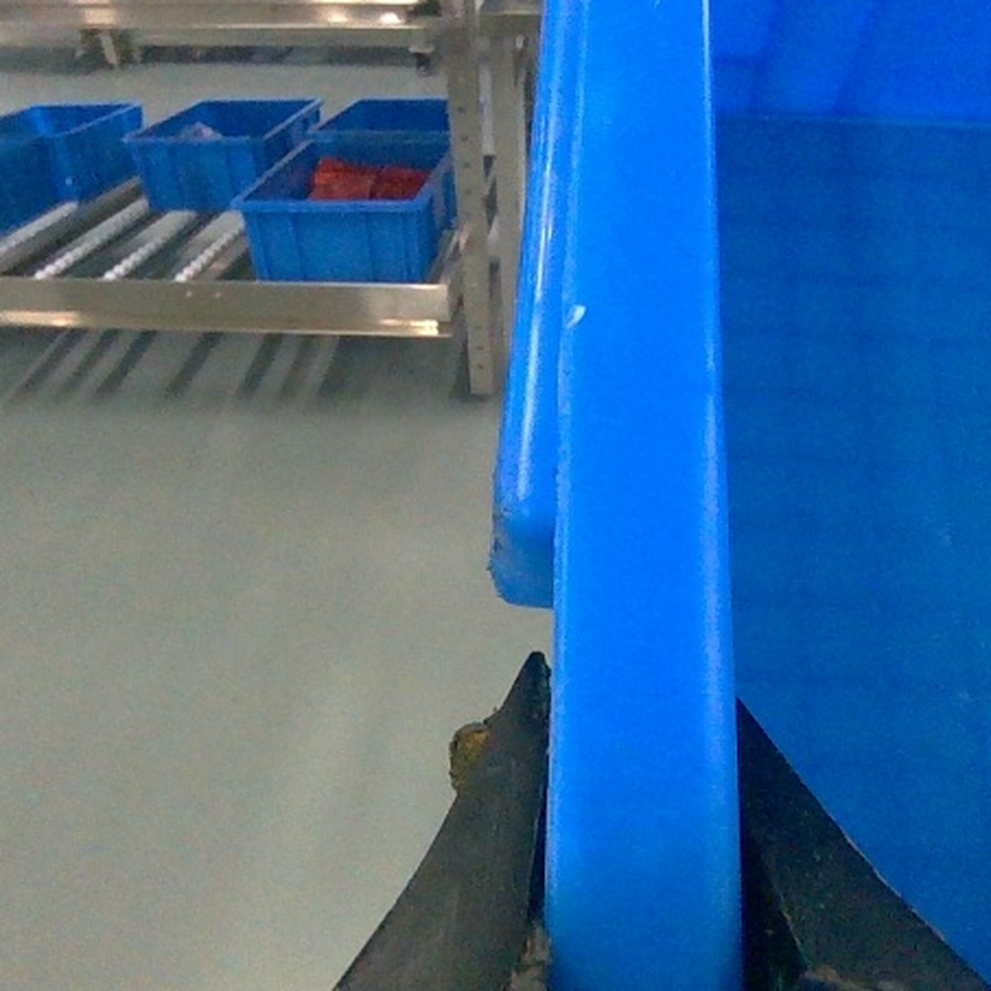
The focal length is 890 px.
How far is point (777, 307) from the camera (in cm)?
26.9
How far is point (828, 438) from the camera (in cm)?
25.6
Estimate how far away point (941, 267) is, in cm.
27.4
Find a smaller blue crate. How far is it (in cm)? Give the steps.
Position in the image: (346, 241)
Edges: (239, 210), (449, 210)
Size in the image = 449 - 239 = 210 px
Actual size ≈ 37.1 cm
Distance = focal length * actual size / size in the image = 890 * 37.1 / 210 = 157.2 cm
